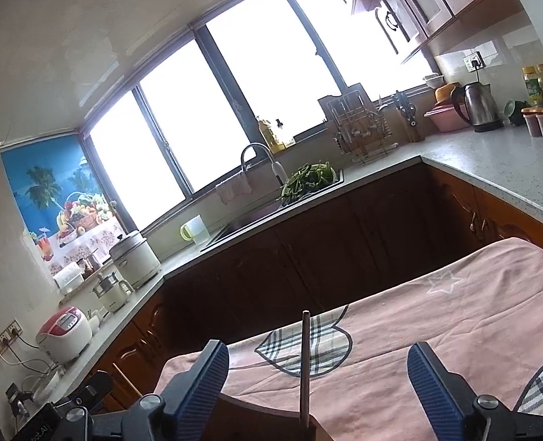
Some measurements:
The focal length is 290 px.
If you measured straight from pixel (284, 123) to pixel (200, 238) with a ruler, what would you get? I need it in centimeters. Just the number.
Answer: 90.2
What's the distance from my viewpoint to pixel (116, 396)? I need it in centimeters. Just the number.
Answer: 89.0
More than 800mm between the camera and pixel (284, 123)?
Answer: yes
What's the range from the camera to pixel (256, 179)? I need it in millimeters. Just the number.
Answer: 1766
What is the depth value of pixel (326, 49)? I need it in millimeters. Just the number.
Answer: 1642
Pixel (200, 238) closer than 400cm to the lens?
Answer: yes
